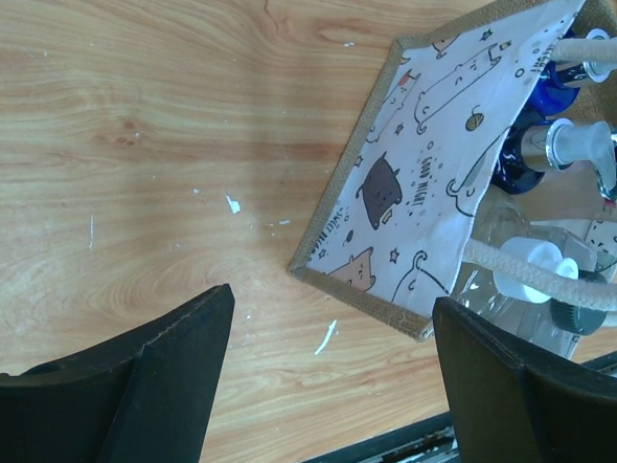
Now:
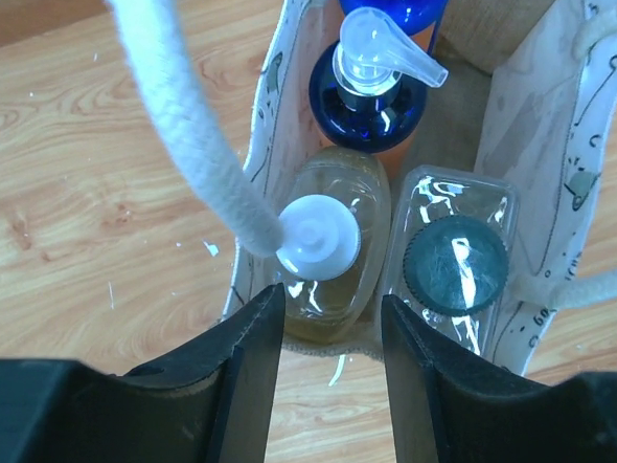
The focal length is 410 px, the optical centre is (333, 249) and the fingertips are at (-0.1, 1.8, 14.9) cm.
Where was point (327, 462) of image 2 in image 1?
[298, 421]
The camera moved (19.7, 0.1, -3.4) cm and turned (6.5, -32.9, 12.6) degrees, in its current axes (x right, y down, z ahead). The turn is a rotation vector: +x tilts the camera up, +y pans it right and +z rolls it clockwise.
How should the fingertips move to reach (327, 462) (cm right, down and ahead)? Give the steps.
Match in image 1: (298, 421)
Lens distortion: small
Corrected for the turn = (298, 421) rotated by (-6.5, 32.9, -12.6) degrees = (613, 488)
Shift in x = 613 - 327 = 286 px
Pixels from centre = 613 - 333 = 280 px
Depth = (focal length * move right - pixels from centre * move ahead) / shift = (410 * 19.7 - 280 * (-3.4)) / 286 = (8077 - (-952)) / 286 = 9029 / 286 = 31.6 cm
Right of the camera = (x - centre x) * depth / focal length = (327 - 333) * 31.6 / 410 = -0.5 cm
Down from the camera = (y - centre y) * depth / focal length = (462 - 249) * 31.6 / 410 = 16.4 cm
Offset = (right, down, depth) - fingertips = (-0.5, 16.4, 31.6) - (-0.1, 1.8, 14.9) = (-0.4, 14.6, 16.7) cm
Would closing now pinch that exact spot? no
